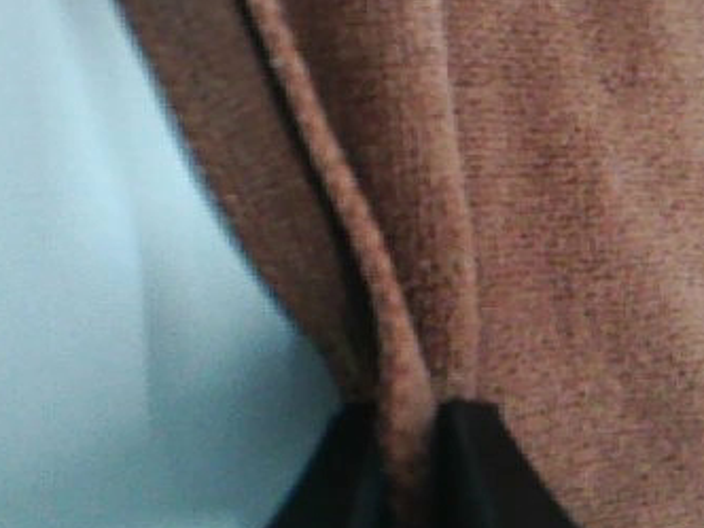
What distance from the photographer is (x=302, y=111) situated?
12.0 centimetres

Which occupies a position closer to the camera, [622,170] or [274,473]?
[274,473]

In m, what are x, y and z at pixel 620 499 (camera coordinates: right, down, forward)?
(0.037, 0.032, 0.144)

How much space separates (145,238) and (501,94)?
0.051m

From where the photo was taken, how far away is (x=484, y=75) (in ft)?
0.444

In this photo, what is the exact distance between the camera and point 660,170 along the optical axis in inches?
5.95

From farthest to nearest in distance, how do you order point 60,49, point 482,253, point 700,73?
point 700,73, point 482,253, point 60,49

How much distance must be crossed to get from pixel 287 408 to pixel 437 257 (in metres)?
0.025

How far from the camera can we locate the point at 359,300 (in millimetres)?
123

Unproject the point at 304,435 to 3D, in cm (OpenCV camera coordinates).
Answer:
(-0.6, 2.0, 12.7)

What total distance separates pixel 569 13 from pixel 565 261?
3.5cm

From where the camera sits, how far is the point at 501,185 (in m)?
0.137

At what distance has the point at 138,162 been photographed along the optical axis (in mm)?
115

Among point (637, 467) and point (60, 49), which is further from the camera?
point (637, 467)

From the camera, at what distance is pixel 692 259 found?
0.154 metres

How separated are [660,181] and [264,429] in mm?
69

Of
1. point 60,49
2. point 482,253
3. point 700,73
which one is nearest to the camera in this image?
point 60,49

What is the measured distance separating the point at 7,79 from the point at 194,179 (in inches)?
0.87

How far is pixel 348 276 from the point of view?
12.3 centimetres

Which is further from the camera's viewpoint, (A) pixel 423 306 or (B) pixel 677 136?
(B) pixel 677 136

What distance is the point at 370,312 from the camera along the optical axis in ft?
0.403

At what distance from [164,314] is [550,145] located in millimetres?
57

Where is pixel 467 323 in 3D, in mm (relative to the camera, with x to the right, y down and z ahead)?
(14, 7, 129)
